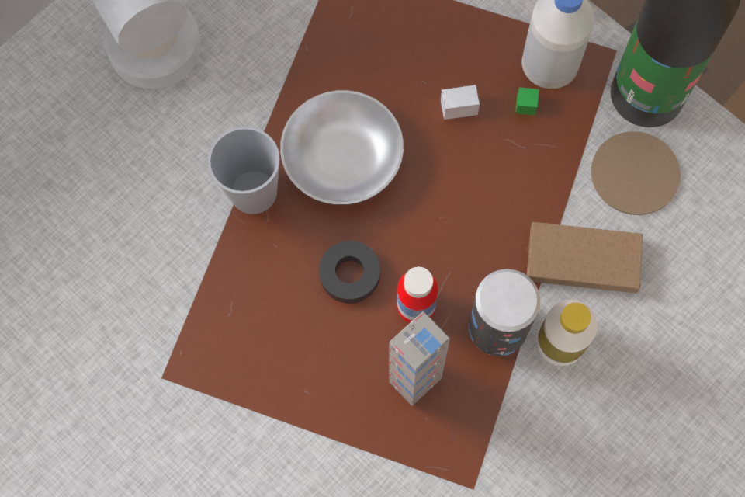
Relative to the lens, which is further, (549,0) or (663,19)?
(549,0)

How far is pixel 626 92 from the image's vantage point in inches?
52.64

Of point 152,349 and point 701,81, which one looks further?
point 701,81

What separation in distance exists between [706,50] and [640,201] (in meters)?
0.209

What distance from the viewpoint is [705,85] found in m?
2.098

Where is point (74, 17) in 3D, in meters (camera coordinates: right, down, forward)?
(-0.365, -0.283, 1.438)

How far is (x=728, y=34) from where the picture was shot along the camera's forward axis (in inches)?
83.79

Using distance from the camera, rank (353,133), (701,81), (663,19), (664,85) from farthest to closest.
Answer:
(701,81)
(353,133)
(664,85)
(663,19)

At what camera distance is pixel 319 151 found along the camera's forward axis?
1.374 m

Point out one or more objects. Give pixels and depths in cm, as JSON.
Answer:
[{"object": "box", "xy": [417, 358], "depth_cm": 110.6}, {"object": "bowl", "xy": [341, 147], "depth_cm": 137.6}]

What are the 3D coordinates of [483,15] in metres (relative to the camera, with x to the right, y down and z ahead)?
(0.135, -0.283, 1.430)

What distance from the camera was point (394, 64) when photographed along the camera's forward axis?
1412mm

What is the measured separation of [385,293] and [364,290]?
3.0 centimetres

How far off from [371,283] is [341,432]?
0.167 metres

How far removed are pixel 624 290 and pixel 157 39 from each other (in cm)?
59.4

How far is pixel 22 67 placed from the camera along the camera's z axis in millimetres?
1418

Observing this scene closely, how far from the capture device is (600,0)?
2153 millimetres

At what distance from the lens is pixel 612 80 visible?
4.594 feet
